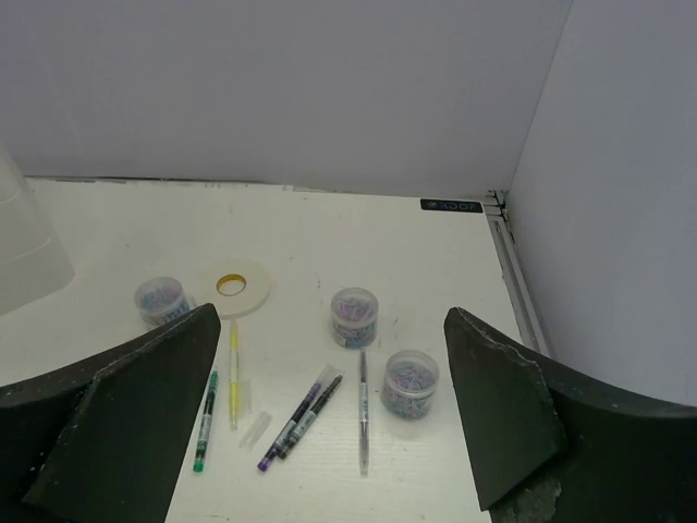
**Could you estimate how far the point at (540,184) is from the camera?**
In camera coordinates, the point at (540,184) has a depth of 0.661m.

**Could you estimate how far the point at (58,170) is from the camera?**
In camera coordinates, the point at (58,170) has a depth of 0.833m.

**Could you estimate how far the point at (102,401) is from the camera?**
In camera coordinates, the point at (102,401) has a depth of 0.079m.

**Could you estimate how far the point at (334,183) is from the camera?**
In camera coordinates, the point at (334,183) has a depth of 0.821m.

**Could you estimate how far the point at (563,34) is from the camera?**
In camera coordinates, the point at (563,34) has a depth of 0.611m.

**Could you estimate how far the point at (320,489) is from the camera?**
In camera coordinates, the point at (320,489) has a depth of 0.424m.

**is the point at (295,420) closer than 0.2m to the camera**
No.

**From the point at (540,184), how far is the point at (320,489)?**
The real-world distance between the point at (540,184) and the point at (320,489) is approximately 0.536m.

